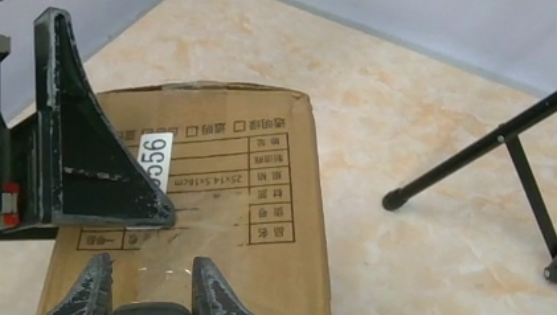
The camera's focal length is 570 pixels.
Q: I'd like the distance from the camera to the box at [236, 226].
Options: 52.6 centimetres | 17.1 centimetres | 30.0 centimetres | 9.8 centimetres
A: 30.0 centimetres
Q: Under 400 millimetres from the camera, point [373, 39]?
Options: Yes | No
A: No
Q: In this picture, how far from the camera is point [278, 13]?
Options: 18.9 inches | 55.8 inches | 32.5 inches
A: 32.5 inches
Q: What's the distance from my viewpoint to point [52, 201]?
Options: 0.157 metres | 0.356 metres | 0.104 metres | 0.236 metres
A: 0.236 metres
